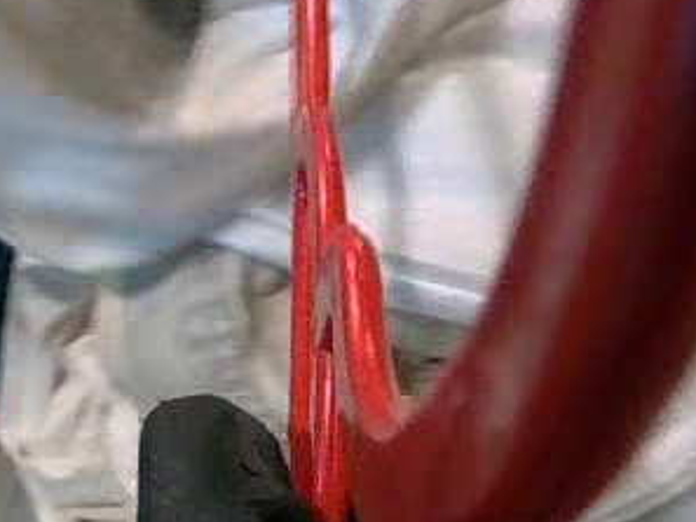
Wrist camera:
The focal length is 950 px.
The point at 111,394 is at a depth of thirty-three centimetres.
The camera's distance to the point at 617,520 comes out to twenty-three centimetres.
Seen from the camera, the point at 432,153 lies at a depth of twenty-four centimetres.
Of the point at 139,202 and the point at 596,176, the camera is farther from the point at 139,202.
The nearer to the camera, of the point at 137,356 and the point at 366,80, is the point at 366,80.
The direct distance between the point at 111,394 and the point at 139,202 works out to twelve centimetres.
